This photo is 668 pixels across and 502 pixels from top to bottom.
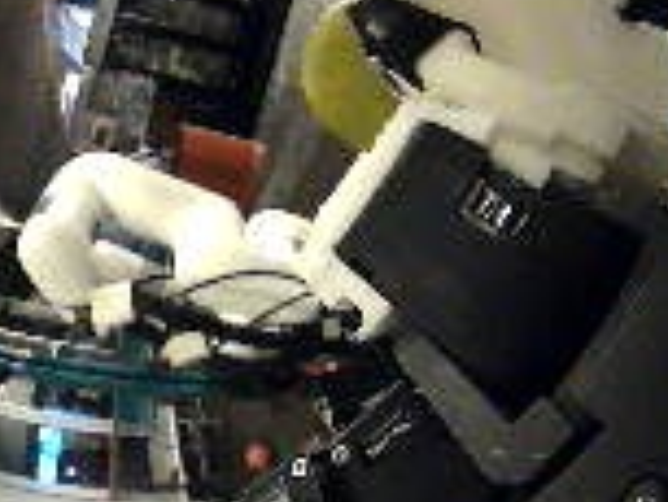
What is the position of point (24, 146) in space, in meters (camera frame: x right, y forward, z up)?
(-2.894, 2.139, 0.947)

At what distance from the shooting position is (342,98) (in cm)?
88.9

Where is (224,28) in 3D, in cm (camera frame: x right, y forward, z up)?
(-103.2, 289.5, 235.7)

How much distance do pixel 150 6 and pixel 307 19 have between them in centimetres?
163.3

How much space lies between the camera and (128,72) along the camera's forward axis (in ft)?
8.823

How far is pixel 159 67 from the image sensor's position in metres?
2.834

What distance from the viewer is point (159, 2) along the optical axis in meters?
2.429

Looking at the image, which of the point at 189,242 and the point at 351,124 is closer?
the point at 189,242

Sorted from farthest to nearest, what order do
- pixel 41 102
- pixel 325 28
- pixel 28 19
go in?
1. pixel 41 102
2. pixel 28 19
3. pixel 325 28

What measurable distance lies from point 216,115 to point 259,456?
3347 millimetres

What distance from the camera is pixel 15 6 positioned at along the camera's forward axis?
1216 mm

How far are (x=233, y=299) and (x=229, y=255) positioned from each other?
0.053 meters

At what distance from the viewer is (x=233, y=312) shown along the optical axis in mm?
371

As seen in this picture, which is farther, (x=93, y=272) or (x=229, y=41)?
(x=229, y=41)

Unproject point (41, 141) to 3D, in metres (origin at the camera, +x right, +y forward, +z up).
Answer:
(-3.063, 2.498, 1.120)

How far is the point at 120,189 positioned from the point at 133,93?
3.773 meters

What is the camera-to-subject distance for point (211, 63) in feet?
10.083

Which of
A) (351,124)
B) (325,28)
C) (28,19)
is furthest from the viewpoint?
(28,19)

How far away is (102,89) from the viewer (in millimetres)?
2832

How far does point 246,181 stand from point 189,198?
2655mm

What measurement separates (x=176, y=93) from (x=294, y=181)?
6.200ft

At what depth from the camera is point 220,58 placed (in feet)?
10.114
